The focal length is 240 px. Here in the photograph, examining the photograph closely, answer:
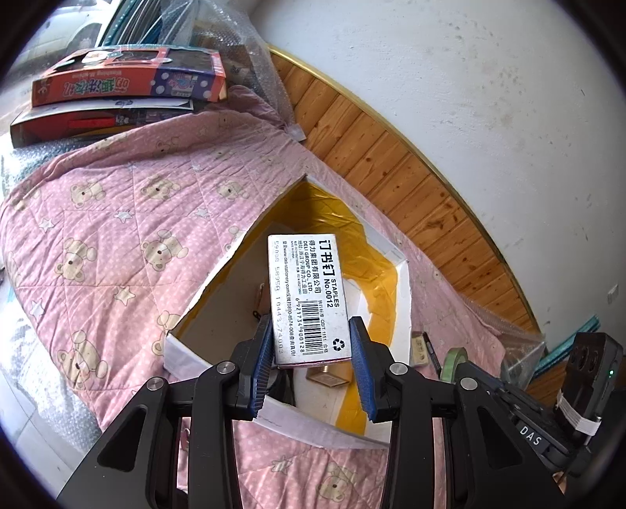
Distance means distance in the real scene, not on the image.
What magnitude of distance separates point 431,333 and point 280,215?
46.0 cm

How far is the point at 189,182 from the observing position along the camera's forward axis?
0.373 metres

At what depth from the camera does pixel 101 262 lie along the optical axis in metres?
0.218

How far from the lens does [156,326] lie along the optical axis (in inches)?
8.93

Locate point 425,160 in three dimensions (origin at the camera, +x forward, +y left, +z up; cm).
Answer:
(61.8, -34.2, 29.5)

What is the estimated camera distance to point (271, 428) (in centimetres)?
22.3

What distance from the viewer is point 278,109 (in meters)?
0.651

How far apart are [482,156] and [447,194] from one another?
0.561ft

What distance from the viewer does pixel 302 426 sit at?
172mm

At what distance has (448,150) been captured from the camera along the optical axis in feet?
1.881

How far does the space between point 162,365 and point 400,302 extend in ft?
1.061

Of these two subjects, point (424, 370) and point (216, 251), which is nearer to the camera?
point (216, 251)

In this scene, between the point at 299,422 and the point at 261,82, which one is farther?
the point at 261,82

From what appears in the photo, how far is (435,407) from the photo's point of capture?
0.062m

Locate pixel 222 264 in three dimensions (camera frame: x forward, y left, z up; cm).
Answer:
(18.9, 7.2, -0.4)

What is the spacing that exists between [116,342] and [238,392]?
0.732 feet

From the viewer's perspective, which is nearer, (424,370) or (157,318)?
(157,318)
